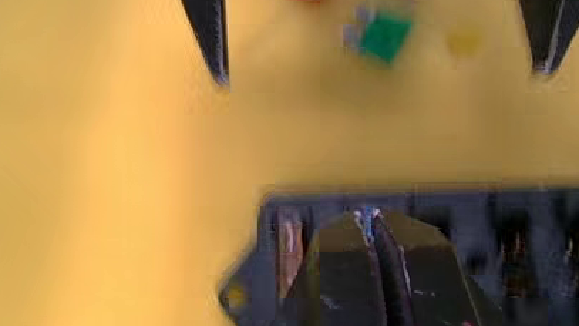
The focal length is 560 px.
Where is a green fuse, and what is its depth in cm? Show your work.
Position in the image: (379, 34)
Opposite edges: (355, 23), (402, 43)
Apparent span = √((402 − 355)² + (43 − 23)²) = 51 px
Real span ≈ 1.6 cm
Distance from the camera = focal length × real span / apparent span = 560 × 1.6 / 51 = 17.6 cm
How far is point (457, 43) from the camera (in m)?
0.174
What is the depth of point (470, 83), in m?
0.168
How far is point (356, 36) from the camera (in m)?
0.173
